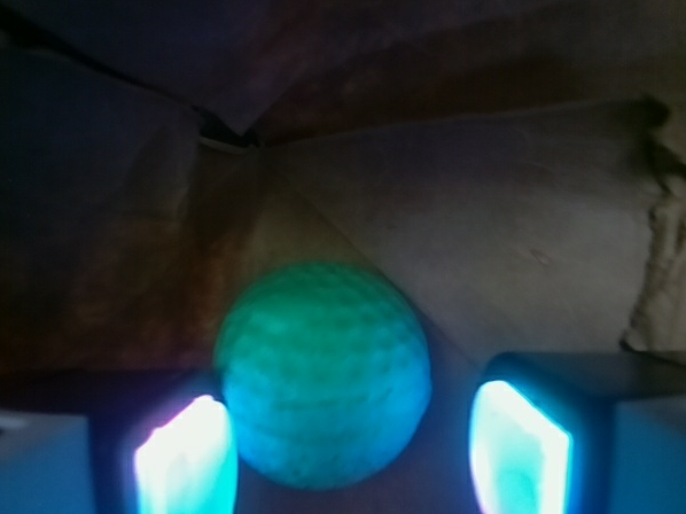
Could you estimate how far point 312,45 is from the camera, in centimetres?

It's 8 cm away.

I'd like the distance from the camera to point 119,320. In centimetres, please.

About 7 cm.

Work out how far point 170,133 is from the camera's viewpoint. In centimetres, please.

Around 7 cm.

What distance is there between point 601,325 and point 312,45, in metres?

roughly 0.08 m

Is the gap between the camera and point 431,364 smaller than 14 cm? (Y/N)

Y

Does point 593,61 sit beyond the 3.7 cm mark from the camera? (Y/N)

Y

